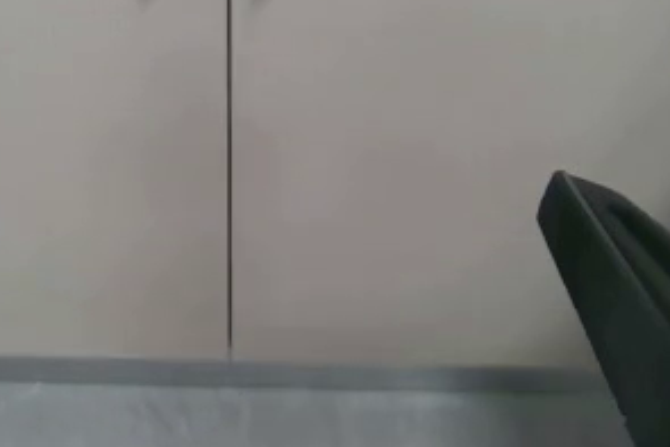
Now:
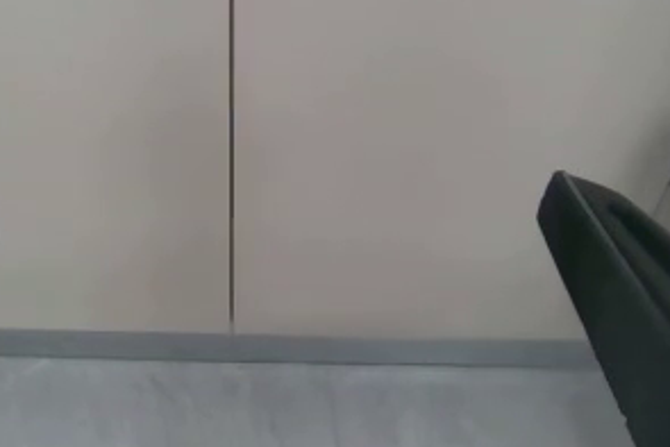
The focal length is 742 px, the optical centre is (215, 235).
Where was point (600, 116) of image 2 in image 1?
[617, 140]
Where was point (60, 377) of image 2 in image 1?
[53, 402]
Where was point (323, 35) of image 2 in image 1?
[327, 56]
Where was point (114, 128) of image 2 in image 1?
[108, 151]
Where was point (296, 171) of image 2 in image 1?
[298, 195]
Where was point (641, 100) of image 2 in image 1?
[660, 124]
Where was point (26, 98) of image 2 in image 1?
[15, 121]
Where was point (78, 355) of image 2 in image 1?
[72, 378]
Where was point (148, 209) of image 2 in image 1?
[144, 234]
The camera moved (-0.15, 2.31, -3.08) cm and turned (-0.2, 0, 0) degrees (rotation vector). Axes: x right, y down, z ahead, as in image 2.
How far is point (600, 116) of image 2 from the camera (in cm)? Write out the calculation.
Match in image 1: (617, 140)
Lens distortion: small
Without the rotation = (617, 140) rotated by (0.2, 0, 0) degrees = (617, 137)
Parallax in y = 137 − 116 = 21 px
Pixels from centre = 137 − 235 = -98 px
Depth = (focal length × move down − pixels from centre × move ahead) / parallax = (742 × 2.31 − (-98) × (-3.08)) / 21 = (1714.02 − 301.84) / 21 = 1412.18 / 21 = 67.2 cm
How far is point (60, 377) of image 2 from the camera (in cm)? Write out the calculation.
Match in image 1: (53, 402)
Lens distortion: small
Without the rotation = (53, 402) rotated by (0.2, 0, 0) degrees = (53, 399)
Parallax in y = 399 − 377 = 22 px
Pixels from centre = 399 − 235 = 164 px
Depth = (focal length × move down − pixels from centre × move ahead) / parallax = (742 × 2.31 − 164 × (-3.08)) / 22 = (1714.02 − (-505.12)) / 22 = 2219.14 / 22 = 100.9 cm
